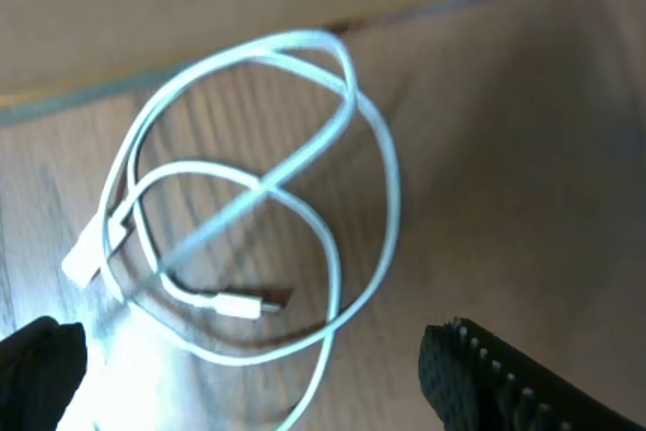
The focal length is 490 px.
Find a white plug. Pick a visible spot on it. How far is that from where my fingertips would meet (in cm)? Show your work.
Where the fingertips would meet: at (250, 347), depth ≈ 9.5 cm
White plug: at (82, 261), depth ≈ 19.3 cm
Ahead = object depth − fingertip depth = 19.3 − 9.5 = 9.8 cm
Right of the fingertips ≈ -6.7 cm
Down from the fingertips ≈ 0.1 cm
Total distance = √(ahead² + right² + down²) = √(9.8² + (-6.7)² + 0.1²) = 11.9 cm
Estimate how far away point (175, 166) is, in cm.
19.6
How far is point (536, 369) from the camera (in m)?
0.072
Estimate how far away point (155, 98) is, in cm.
20.0
